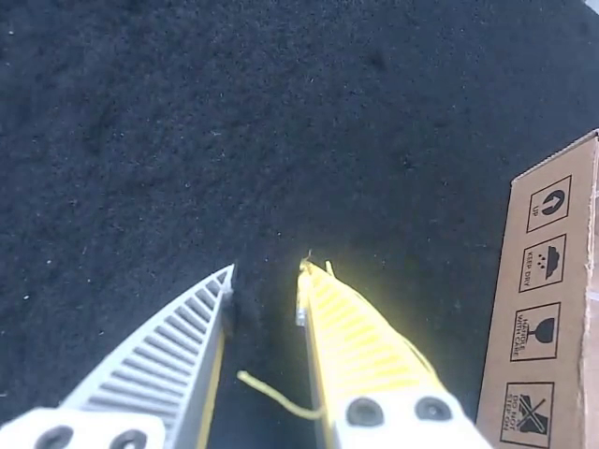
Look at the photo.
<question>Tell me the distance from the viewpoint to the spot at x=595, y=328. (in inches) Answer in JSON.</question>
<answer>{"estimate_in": 6.1}</answer>
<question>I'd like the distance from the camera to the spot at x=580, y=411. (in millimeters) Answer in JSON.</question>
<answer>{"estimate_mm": 142}</answer>
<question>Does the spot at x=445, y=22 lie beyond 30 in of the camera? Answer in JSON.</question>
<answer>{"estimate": false}</answer>
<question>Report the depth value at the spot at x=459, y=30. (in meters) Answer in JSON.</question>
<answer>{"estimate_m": 0.291}</answer>
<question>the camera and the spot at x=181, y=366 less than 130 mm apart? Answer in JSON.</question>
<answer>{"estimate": true}</answer>
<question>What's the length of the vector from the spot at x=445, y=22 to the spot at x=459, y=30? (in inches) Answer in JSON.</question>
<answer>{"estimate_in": 0.4}</answer>
